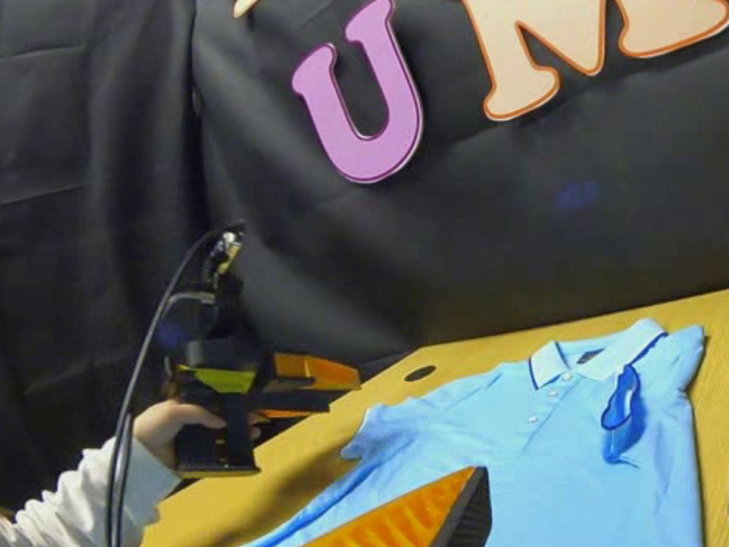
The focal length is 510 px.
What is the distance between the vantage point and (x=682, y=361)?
0.359 meters

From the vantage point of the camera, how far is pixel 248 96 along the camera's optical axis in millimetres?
1007

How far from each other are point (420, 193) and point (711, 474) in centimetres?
62.5

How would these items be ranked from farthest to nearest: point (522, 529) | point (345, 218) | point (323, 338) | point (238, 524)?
point (323, 338) → point (345, 218) → point (238, 524) → point (522, 529)

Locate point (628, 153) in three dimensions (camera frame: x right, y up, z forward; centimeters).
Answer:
(31.1, 16.9, 53.1)

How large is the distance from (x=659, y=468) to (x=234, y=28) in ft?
3.907

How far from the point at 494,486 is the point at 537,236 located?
427mm

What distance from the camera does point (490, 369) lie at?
636 millimetres

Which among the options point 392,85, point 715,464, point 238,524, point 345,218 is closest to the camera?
point 715,464

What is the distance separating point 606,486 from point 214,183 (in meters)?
1.102

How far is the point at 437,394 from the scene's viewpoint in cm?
60.9

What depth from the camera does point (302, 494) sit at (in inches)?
19.28

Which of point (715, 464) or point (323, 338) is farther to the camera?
point (323, 338)

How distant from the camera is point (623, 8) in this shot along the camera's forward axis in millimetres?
472

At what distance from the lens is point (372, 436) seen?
56.0cm

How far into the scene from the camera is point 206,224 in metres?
1.153

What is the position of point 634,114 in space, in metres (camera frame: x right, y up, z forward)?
(0.309, 0.222, 0.509)

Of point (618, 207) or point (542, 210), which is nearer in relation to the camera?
point (618, 207)

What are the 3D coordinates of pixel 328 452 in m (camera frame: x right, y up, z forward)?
(-0.062, -0.238, 0.582)

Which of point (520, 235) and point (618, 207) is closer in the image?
point (618, 207)

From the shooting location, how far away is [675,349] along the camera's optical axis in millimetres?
385

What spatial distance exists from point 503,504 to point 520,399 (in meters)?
0.183

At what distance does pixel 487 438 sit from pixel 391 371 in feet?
1.407
